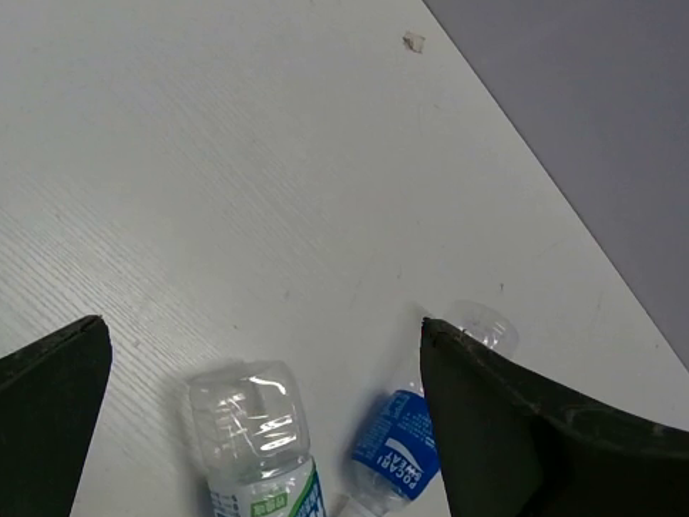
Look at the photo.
How far are the pincers' tips from the blue label at x=405, y=445? Give it in centimeters. Roughly is fine.
=> Measured from the fingertips, the blue label at x=405, y=445 is 31 cm away.
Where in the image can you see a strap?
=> This photo doesn't show any strap.
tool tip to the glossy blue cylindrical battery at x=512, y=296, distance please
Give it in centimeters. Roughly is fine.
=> There isn't a glossy blue cylindrical battery in this view.
Point to a green-and-white label, then give the depth in centimeters.
=> x=258, y=490, 34 cm
